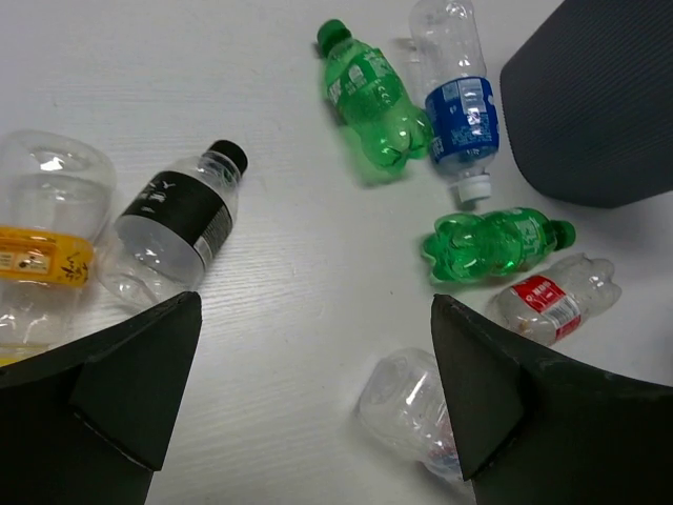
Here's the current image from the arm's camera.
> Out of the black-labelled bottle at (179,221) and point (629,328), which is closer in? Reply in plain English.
Checking the black-labelled bottle at (179,221) against point (629,328), the one with less depth is the black-labelled bottle at (179,221).
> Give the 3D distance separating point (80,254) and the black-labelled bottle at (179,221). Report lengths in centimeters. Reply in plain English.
A straight line from point (80,254) to the black-labelled bottle at (179,221) would be 5.9 centimetres long.
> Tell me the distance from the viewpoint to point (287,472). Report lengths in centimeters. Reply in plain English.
The distance between the camera and point (287,472) comes out to 28.7 centimetres.
